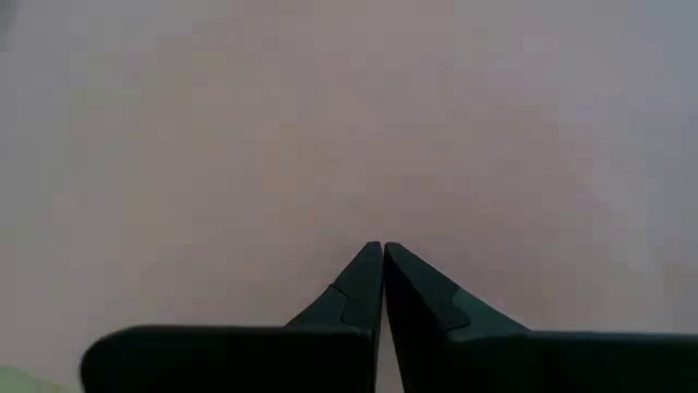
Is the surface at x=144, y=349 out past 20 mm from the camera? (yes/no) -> Yes.
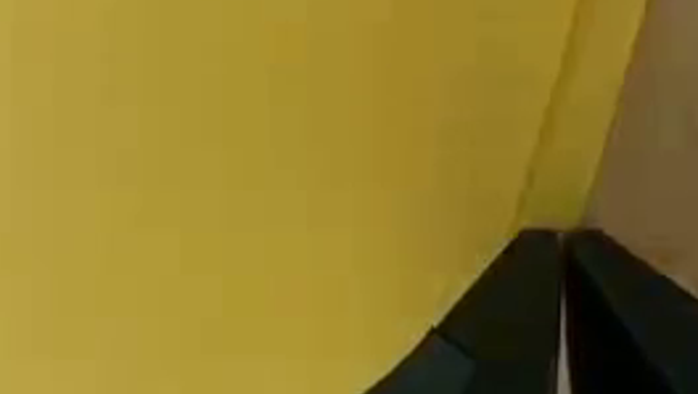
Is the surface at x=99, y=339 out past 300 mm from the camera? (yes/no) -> No.
